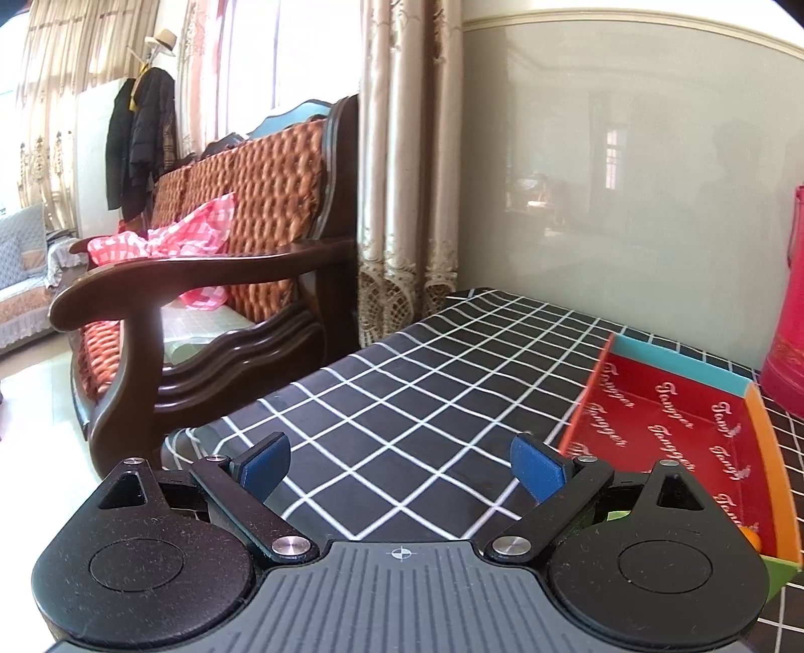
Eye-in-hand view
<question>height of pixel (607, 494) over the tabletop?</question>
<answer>11.1 cm</answer>
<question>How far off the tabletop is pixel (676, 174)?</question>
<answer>24.8 cm</answer>
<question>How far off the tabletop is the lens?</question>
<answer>17.9 cm</answer>
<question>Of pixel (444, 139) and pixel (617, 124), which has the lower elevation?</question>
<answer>Pixel (444, 139)</answer>
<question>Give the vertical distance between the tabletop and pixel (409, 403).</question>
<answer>0.0 cm</answer>
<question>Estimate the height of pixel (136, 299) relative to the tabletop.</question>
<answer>4.9 cm</answer>
